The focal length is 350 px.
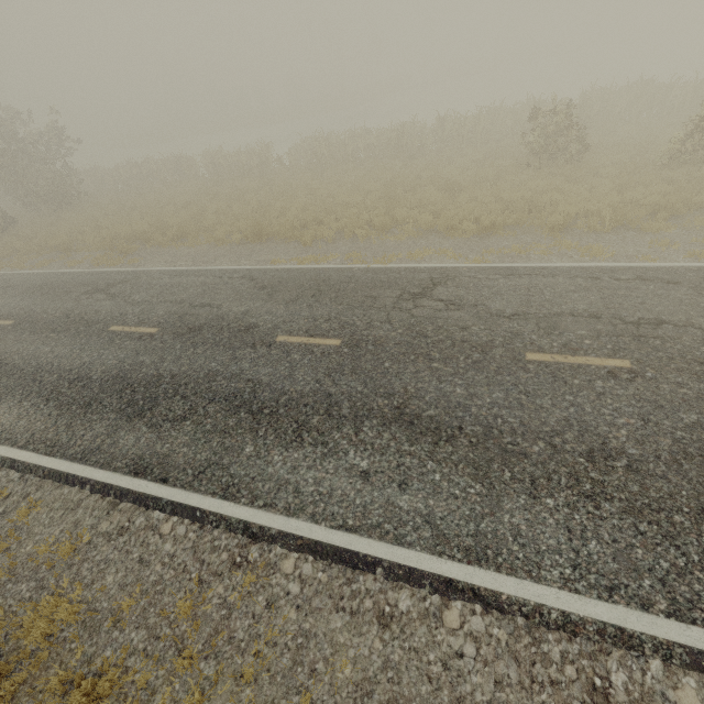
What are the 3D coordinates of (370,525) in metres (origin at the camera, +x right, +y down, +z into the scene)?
(0.23, 2.19, 4.46)

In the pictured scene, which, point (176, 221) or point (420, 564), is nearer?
point (420, 564)

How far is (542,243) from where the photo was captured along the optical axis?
383 inches

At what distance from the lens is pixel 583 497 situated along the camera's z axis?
13.9ft

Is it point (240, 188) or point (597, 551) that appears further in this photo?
point (240, 188)

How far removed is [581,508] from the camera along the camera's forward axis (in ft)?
13.6

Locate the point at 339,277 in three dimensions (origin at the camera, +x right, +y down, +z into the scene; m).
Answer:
(-0.35, -2.04, 9.67)

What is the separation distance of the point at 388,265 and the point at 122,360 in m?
7.06

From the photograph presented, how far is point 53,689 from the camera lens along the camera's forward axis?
3.72m

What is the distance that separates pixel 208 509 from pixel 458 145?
20.6 metres

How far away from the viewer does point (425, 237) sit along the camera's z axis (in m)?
11.3

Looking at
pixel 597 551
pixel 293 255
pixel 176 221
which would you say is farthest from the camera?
pixel 176 221

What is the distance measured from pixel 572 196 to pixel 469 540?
36.9 feet

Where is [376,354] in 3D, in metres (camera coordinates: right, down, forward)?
(0.48, 0.05, 6.80)

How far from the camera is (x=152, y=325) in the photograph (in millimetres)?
9180

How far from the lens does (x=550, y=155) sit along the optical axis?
589 inches

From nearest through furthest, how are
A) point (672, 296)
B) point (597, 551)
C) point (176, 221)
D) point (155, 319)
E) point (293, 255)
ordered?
point (597, 551), point (672, 296), point (155, 319), point (293, 255), point (176, 221)

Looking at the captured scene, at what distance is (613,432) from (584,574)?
1979mm

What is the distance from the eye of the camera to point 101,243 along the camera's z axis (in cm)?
1488

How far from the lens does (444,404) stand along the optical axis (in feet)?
18.4

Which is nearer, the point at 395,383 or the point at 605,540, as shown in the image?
the point at 605,540

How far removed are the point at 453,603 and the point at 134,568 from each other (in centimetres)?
411
